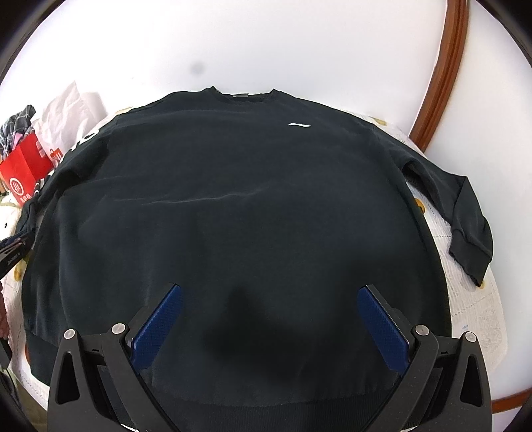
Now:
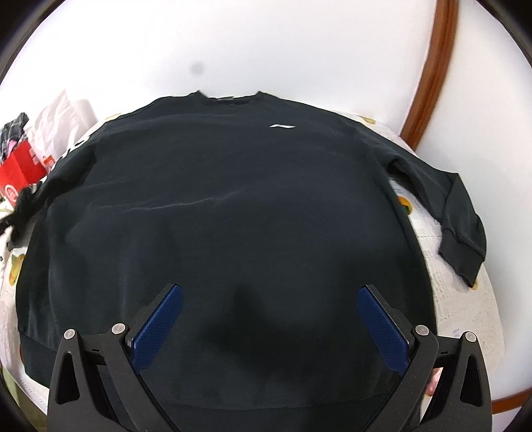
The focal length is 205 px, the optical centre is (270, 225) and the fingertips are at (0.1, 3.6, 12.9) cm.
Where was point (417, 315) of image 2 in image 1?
[431, 310]
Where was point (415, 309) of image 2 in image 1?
[431, 304]
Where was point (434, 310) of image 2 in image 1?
[448, 305]
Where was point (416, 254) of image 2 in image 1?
[431, 253]
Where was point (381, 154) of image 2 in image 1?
[397, 155]
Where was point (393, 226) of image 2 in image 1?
[408, 226]
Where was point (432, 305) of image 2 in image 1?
[447, 300]
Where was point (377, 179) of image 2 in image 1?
[393, 180]
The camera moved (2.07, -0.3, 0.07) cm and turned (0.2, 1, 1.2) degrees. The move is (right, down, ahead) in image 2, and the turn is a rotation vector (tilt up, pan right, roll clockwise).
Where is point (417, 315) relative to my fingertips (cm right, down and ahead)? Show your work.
Match in image 1: (431, 310)
Lens distortion: too large to triangulate
Estimated depth: about 14.4 cm
Right of the camera: about 14.1 cm
Down from the camera: about 8.6 cm
Offset = (right, down, depth) - fingertips = (14.1, 8.6, 14.4) - (0.1, 3.6, 12.9) = (14.0, 5.0, 1.5) cm
Is that point where the fingertips would close? no
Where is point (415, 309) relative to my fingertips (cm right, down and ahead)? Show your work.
Match in image 1: (431, 304)
Lens distortion: too large to triangulate
Estimated depth: about 14.8 cm
Right of the camera: about 14.0 cm
Down from the camera: about 8.1 cm
Offset = (right, down, depth) - fingertips = (14.0, 8.1, 14.8) - (0.1, 3.6, 12.9) = (13.9, 4.5, 1.9) cm
Is that point where the fingertips would close? no
